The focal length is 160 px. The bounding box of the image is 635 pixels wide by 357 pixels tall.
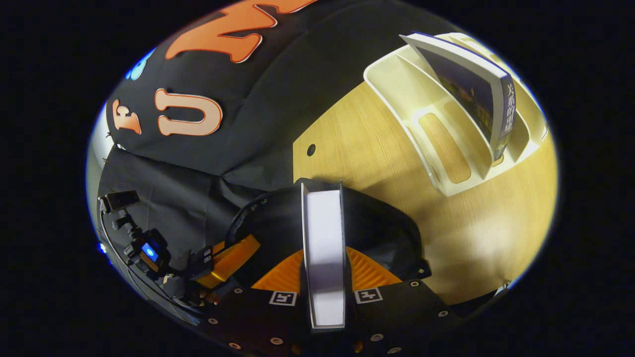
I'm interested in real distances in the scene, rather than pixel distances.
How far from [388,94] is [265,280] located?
349 mm

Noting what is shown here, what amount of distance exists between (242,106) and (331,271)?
1.878 ft

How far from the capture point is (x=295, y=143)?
72.4cm

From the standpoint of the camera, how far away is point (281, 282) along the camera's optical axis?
82mm

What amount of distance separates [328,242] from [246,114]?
0.564 metres

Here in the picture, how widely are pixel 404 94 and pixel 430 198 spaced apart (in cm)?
24.0

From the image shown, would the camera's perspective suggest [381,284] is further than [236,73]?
No

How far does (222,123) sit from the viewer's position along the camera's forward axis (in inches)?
19.12

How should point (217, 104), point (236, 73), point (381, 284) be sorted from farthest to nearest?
1. point (217, 104)
2. point (236, 73)
3. point (381, 284)

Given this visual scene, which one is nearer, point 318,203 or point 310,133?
point 318,203

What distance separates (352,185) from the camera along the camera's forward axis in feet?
1.356

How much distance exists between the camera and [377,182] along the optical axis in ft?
1.162

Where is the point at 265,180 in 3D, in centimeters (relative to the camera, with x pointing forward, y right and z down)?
(90.1, -31.7, -1.6)

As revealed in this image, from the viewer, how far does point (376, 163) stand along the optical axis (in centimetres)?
36.4

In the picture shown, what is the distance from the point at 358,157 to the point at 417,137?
174mm

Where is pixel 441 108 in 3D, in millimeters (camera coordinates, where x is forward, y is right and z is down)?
(233, 268, -183)

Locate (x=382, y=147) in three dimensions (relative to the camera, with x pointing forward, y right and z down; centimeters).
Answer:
(35.7, 15.3, -9.7)

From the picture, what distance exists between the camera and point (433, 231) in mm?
226

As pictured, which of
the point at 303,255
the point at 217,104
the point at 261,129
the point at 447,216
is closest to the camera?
the point at 303,255

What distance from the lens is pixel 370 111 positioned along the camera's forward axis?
1.322 ft

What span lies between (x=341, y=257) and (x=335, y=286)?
3.0 cm

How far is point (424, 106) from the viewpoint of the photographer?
26.1cm

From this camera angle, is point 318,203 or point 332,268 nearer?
point 332,268
